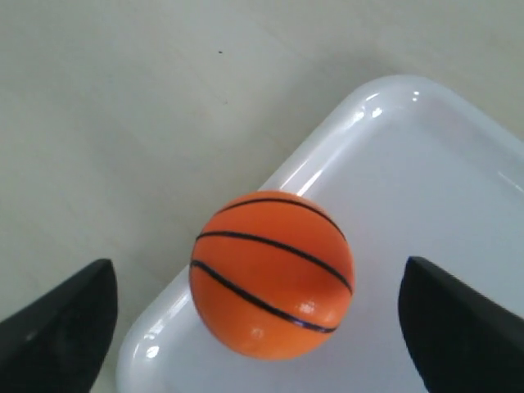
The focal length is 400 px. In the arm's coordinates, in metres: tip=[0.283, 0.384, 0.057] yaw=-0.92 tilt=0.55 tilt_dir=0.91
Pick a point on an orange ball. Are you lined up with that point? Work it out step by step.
Orange ball: pixel (272, 274)
Where the gripper would land: (259, 286)
Error right in the picture ≈ 0.004 m
Error up in the picture ≈ 0.003 m
Picture right, in the arm's axes = (cos(yaw), sin(yaw)) = (cos(-0.92), sin(-0.92)) = (0.606, -0.796)
Picture up, in the arm's axes = (-sin(yaw), cos(yaw)) = (0.796, 0.606)
Move = error right · picture right + error up · picture up = 0.004 · (0.606, -0.796) + 0.003 · (0.796, 0.606) = (0.005, -0.001) m
Goal = tip + move = (0.283, 0.384) + (0.005, -0.001) = (0.288, 0.383) m
Length of the move = √(0.005² + (-0.001)²) = 0.005 m
Lined up (within 0.02 m)? 0.005 < 0.02, so yes
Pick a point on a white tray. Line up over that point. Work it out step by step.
White tray: pixel (426, 181)
Where the gripper would land: (259, 286)
Error right in the picture ≈ 0.068 m
Error up in the picture ≈ 0.044 m
Picture right, in the arm's axes = (cos(yaw), sin(yaw)) = (cos(-0.92), sin(-0.92)) = (0.606, -0.796)
Picture up, in the arm's axes = (-sin(yaw), cos(yaw)) = (0.796, 0.606)
Move = error right · picture right + error up · picture up = 0.068 · (0.606, -0.796) + 0.044 · (0.796, 0.606) = (0.076, -0.027) m
Goal = tip + move = (0.283, 0.384) + (0.076, -0.027) = (0.359, 0.357) m
Length of the move = √(0.076² + (-0.027)²) = 0.081 m
Lined up already (within 0.02 m)? 0.081 ≥ 0.02, so no
